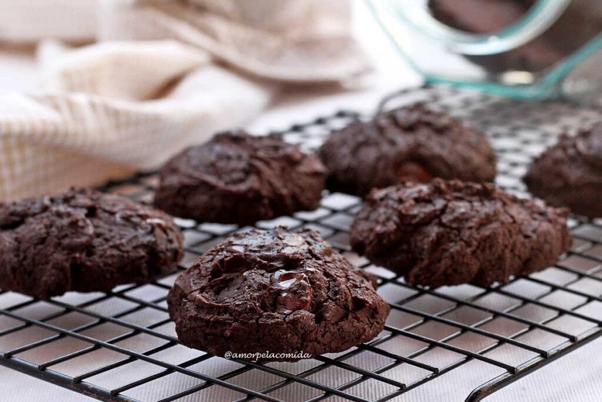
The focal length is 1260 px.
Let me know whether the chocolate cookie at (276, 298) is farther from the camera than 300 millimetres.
yep
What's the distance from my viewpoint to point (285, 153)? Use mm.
514 millimetres
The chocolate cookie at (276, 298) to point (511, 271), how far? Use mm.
97 millimetres
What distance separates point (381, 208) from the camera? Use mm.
461 millimetres
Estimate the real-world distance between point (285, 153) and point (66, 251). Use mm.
116 millimetres
